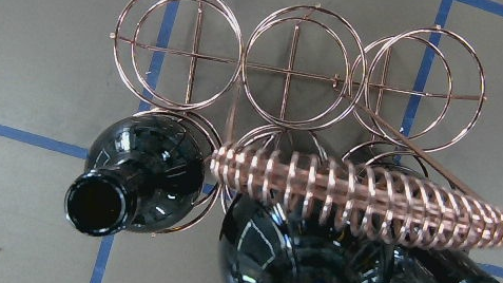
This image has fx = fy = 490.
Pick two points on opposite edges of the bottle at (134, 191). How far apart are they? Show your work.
Real size ~ 6.8 cm
Opposite edges: (129, 117), (138, 232)
Apparent size = sqrt((138 - 129)**2 + (232 - 117)**2) = 115 px
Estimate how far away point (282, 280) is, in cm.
15.0
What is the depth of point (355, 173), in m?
0.140
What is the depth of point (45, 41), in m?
0.429
